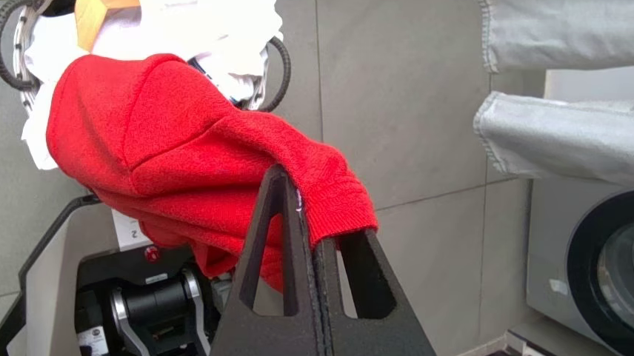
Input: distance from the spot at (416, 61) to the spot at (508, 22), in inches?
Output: 22.0 in
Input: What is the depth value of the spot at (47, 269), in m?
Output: 0.805 m
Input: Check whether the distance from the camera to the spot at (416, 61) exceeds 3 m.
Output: no
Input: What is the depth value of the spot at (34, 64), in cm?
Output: 66.2 cm
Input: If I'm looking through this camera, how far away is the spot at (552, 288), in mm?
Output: 1717 mm
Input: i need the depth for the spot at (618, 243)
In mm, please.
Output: 1504 mm
